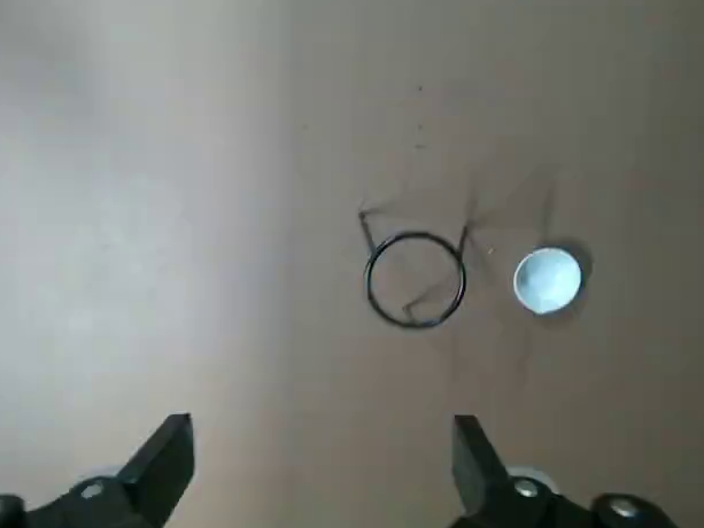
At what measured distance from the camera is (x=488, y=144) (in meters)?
0.439

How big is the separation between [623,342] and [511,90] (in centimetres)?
29.2

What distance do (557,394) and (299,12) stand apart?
48.5 centimetres

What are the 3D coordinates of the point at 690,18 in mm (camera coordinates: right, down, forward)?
(305, -221, 400)

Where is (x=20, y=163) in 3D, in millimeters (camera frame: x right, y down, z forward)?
(-365, -111, 484)

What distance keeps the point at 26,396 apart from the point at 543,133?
0.677m

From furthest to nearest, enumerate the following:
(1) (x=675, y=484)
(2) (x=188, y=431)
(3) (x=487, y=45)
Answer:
(1) (x=675, y=484) > (3) (x=487, y=45) > (2) (x=188, y=431)

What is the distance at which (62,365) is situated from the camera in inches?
21.24

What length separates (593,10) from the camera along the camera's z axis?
405mm

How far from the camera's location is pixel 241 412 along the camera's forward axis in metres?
0.534

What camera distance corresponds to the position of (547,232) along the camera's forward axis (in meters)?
0.455

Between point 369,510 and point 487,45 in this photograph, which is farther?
point 369,510

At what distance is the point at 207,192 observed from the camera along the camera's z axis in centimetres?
47.4

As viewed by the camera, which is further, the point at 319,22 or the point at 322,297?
the point at 322,297

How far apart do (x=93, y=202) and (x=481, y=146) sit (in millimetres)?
420

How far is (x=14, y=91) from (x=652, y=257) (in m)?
0.688

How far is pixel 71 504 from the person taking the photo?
9.2 cm

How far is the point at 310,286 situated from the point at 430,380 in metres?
0.172

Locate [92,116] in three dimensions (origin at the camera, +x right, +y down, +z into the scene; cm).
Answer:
(-27.4, -15.6, 46.5)

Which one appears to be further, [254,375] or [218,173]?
[254,375]

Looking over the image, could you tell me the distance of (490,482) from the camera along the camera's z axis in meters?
0.104

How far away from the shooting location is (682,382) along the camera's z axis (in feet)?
1.575

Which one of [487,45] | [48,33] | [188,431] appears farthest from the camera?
[48,33]
